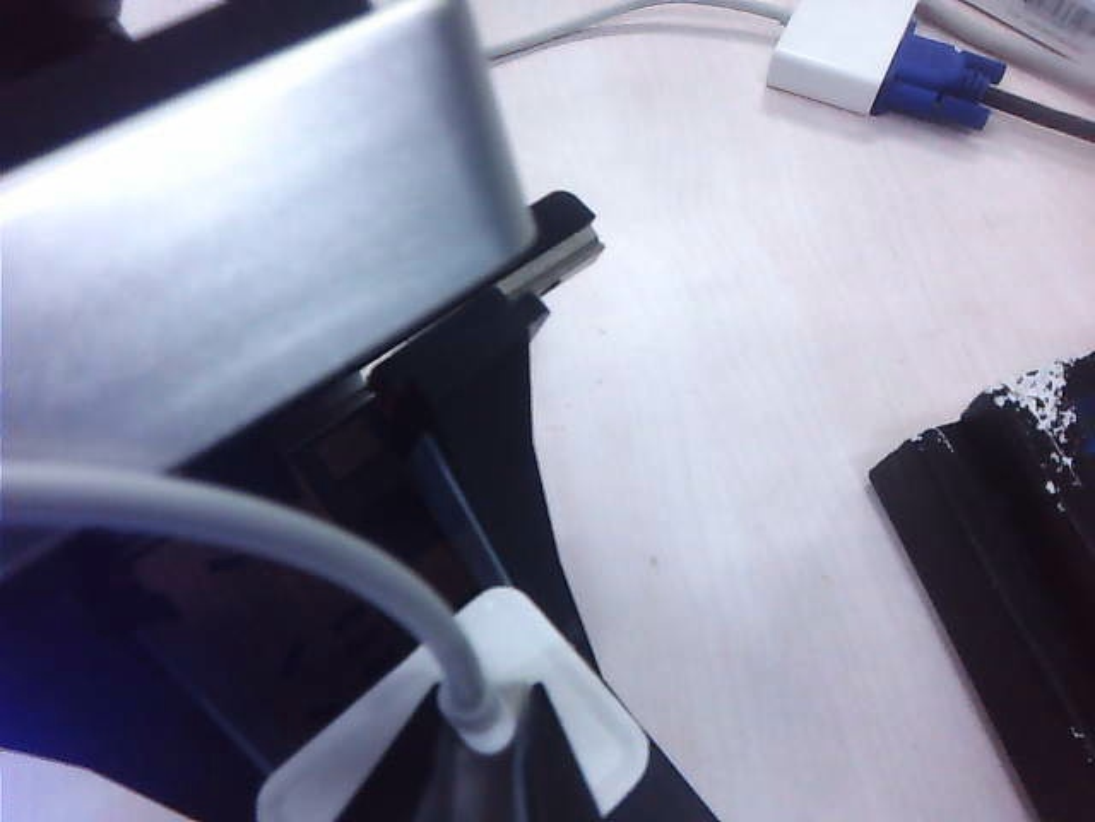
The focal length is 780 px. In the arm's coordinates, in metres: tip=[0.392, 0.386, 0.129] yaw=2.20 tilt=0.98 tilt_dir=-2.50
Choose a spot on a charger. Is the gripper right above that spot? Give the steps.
Charger: pixel (592, 726)
Where the gripper would land: (484, 711)
Offset right in the image: about 0.012 m
Offset up in the image: about -0.002 m
Image right, in the arm's axes = (cos(yaw), sin(yaw)) = (cos(2.20), sin(2.20)) = (-0.589, 0.808)
Image up, in the arm's axes = (-sin(yaw), cos(yaw)) = (-0.808, -0.589)
Move = offset right * image right + offset up * image up = 0.012 * (-0.589, 0.808) + (-0.002) * (-0.808, -0.589) = (-0.005, 0.011) m
Goal = tip + move = (0.392, 0.386) + (-0.005, 0.011) = (0.387, 0.397) m
Distance to move = sqrt((-0.005)^2 + 0.011^2) = 0.012 m
Lined up (within 0.02 m)? 0.012 < 0.02, so yes
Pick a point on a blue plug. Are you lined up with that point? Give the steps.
Blue plug: pixel (933, 81)
Where the gripper would land: (484, 711)
Offset right in the image: about 0.118 m
Offset up in the image: about 0.188 m
Image right, in the arm's axes = (cos(yaw), sin(yaw)) = (cos(2.20), sin(2.20)) = (-0.589, 0.808)
Image up, in the arm's axes = (-sin(yaw), cos(yaw)) = (-0.808, -0.589)
Move = offset right * image right + offset up * image up = 0.118 * (-0.589, 0.808) + 0.188 * (-0.808, -0.589) = (-0.221, -0.015) m
Goal = tip + move = (0.392, 0.386) + (-0.221, -0.015) = (0.171, 0.371) m
Distance to move = sqrt((-0.221)^2 + (-0.015)^2) = 0.222 m
Lined up (within 0.02 m)? 0.222 >= 0.02, so no
